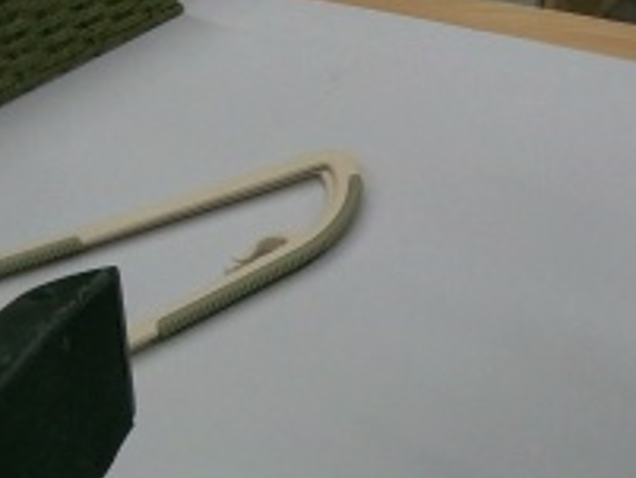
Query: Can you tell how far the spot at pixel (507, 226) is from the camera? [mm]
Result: I'd estimate 305 millimeters.
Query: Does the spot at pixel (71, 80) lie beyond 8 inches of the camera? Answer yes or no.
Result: Yes.
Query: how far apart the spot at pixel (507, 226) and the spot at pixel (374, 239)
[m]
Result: roughly 0.060 meters
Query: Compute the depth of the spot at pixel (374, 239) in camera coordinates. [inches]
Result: Maybe 12.3 inches.
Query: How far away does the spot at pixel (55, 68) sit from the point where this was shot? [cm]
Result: Approximately 48.1 centimeters.
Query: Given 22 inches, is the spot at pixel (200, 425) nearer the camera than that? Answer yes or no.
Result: Yes.
